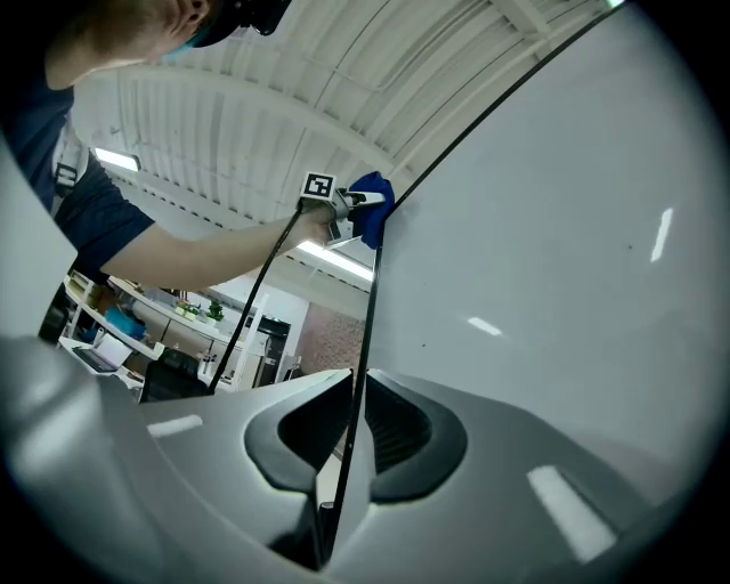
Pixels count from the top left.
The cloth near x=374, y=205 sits 39 centimeters from the camera.
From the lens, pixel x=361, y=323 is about 324 centimeters away.
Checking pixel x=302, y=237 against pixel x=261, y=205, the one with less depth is pixel x=302, y=237.
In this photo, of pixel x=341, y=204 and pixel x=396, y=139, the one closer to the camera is pixel x=341, y=204.
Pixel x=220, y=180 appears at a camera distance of 146 centimeters.
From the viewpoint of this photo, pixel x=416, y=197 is 32 centimeters away.
